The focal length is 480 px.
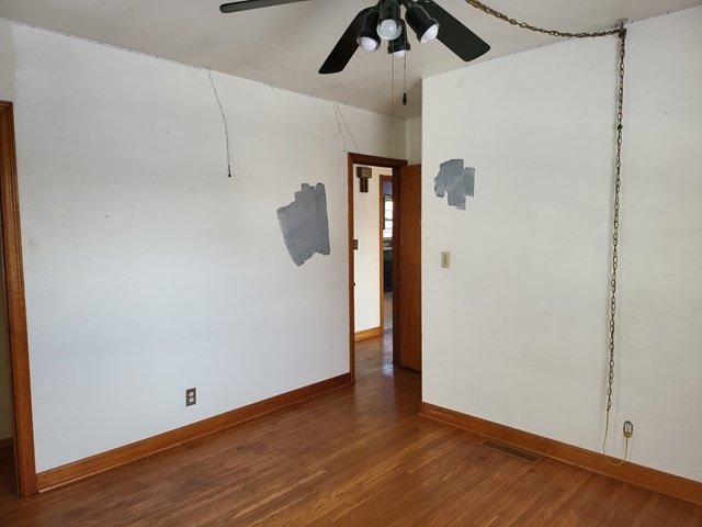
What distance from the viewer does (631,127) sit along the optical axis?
2.49 m

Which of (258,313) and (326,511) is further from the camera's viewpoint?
(258,313)

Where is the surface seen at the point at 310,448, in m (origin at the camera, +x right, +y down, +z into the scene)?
(-0.25, 1.17, 3.02)

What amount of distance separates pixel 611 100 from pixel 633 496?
6.76 feet

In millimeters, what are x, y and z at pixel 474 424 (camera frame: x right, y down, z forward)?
(833, 1084, 3219)

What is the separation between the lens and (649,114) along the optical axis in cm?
243

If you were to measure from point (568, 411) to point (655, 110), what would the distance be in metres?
1.70

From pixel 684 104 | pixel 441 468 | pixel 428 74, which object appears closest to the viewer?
pixel 684 104

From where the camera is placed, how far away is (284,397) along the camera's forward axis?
370 cm

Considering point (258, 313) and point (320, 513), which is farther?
point (258, 313)

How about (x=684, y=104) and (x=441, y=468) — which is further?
(x=441, y=468)

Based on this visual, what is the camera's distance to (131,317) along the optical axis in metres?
2.85

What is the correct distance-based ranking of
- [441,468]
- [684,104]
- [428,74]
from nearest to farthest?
1. [684,104]
2. [441,468]
3. [428,74]

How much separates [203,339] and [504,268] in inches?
79.6

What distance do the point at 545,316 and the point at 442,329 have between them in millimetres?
742

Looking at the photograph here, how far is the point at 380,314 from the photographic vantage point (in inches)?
239

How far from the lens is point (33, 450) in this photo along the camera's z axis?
252 centimetres

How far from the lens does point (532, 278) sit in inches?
114

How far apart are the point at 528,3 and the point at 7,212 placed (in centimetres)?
273

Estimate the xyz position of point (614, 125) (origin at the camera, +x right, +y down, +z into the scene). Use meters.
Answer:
(1.41, -0.73, 2.54)

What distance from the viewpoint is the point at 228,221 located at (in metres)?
3.30

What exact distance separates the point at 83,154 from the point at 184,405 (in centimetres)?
165

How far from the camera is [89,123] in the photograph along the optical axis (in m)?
2.66
